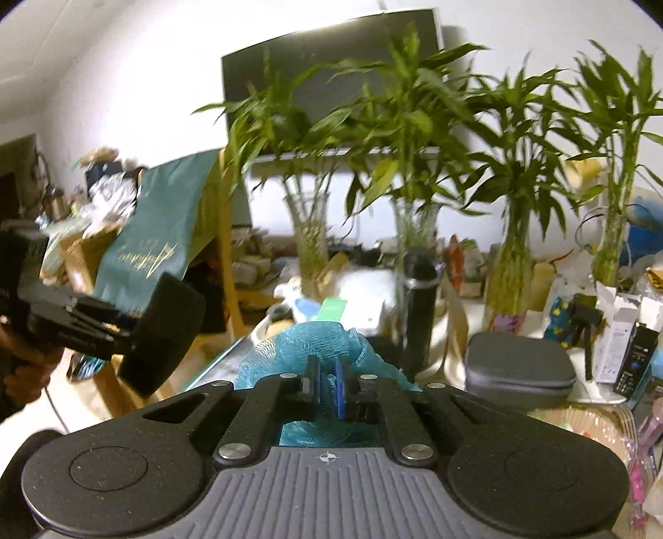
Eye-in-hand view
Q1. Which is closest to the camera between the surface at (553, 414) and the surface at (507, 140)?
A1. surface at (553, 414)

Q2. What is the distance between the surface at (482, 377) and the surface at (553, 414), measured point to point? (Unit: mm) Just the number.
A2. 154

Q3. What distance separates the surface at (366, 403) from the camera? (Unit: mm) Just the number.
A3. 88

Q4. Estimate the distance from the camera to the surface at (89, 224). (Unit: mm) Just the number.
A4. 1065

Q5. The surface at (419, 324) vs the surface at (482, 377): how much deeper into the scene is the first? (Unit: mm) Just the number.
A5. 91

